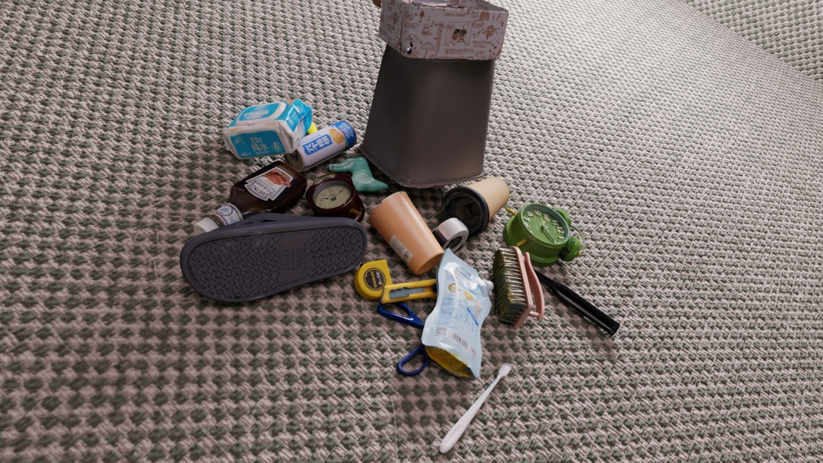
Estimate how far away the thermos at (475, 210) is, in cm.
105.6
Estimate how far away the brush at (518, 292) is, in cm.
97.3
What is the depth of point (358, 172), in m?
1.027
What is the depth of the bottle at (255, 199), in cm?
90.7
